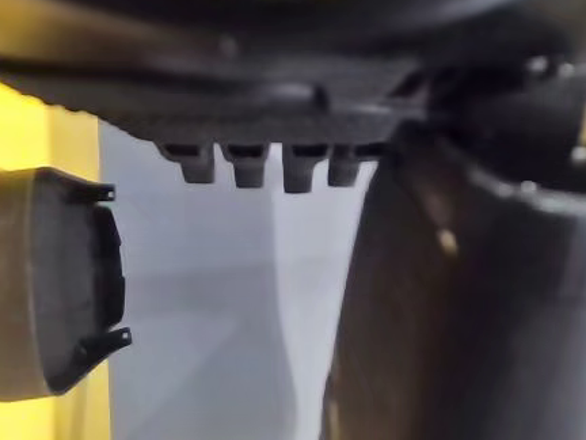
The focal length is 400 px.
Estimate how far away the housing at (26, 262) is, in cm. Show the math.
Actual span: about 13.2 cm
Edge pixels: (16, 170), (42, 396)
Apparent span = sqrt((42 - 16)^2 + (396 - 170)^2) = 227 px
Distance from the camera = focal length * actual span / apparent span = 400 * 13.2 / 227 = 23.3 cm
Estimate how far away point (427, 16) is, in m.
0.042
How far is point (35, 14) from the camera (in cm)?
4.2
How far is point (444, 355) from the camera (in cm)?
5.0
